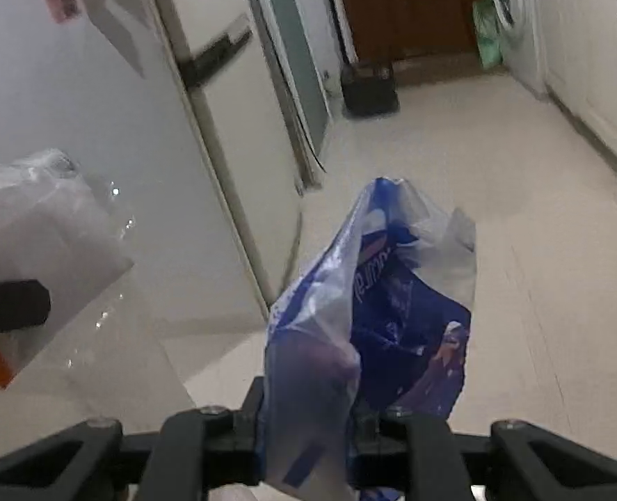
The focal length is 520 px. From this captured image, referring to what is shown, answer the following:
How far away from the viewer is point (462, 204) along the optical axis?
1.585 metres

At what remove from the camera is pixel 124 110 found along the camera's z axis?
3.413ft

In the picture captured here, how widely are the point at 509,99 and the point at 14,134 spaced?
79.37 inches

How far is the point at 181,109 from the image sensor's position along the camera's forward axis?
3.378 feet

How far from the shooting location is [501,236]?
140.3 cm

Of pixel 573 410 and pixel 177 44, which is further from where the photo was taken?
pixel 177 44

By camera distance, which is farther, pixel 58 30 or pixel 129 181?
pixel 129 181

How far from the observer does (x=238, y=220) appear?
1224 mm

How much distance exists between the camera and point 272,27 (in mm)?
1621

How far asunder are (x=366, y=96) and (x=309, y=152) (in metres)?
0.656

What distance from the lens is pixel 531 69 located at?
2.127 metres

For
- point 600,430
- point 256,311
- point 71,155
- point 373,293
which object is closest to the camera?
point 373,293

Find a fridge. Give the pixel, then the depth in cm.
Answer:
[186,56], 100.0 cm

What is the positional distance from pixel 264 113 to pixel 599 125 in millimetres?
1099

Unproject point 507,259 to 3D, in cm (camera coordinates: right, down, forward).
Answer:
(53.0, 2.3, 131.5)

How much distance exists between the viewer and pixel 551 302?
114.8 cm

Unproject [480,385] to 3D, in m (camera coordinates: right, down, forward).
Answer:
(0.358, 0.281, 1.015)

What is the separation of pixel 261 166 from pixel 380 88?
1154mm
